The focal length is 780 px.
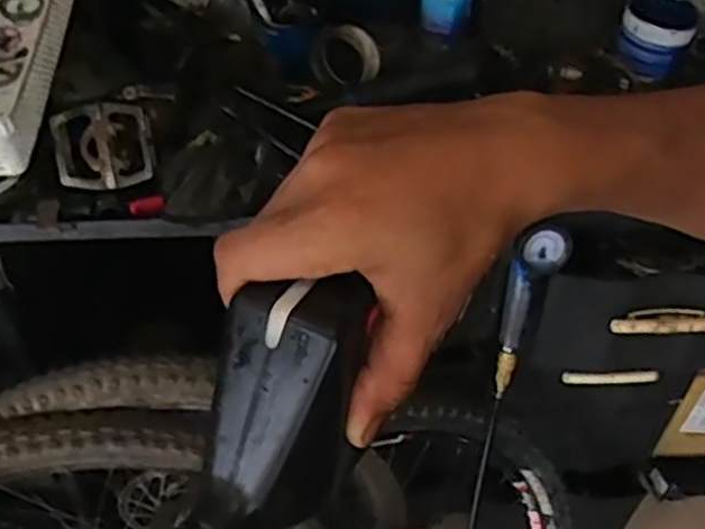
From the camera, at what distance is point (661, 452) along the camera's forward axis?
1413 mm

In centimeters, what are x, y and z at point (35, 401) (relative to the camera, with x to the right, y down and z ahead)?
(-38.1, 16.5, 95.9)

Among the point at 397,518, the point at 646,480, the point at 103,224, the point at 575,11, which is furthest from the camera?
the point at 646,480

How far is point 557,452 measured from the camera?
1302 mm

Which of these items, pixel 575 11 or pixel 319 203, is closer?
pixel 319 203

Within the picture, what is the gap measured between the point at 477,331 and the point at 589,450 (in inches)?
16.66

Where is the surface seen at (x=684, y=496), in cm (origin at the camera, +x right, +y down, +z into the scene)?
(65.9, 46.2, 152.2)

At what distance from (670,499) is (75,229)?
4.098ft

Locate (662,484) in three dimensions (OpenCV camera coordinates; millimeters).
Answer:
(614, 435, 1518)

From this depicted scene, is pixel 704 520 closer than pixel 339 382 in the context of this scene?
No

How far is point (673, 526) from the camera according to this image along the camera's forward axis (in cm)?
151.0

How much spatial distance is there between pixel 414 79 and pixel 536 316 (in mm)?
353

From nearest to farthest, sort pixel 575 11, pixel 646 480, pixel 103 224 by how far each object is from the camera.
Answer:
pixel 103 224 < pixel 575 11 < pixel 646 480

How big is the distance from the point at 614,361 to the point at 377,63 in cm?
51.2

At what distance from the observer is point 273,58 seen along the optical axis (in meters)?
1.047

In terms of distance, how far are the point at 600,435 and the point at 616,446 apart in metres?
0.073

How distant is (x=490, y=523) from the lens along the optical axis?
1.411m

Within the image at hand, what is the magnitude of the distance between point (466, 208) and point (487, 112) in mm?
49

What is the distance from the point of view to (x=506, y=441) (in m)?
1.080

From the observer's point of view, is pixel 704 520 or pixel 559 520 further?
pixel 704 520

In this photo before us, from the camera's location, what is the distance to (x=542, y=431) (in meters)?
1.238

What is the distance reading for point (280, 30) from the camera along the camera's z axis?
1.018 m

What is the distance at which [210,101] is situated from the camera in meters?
0.941
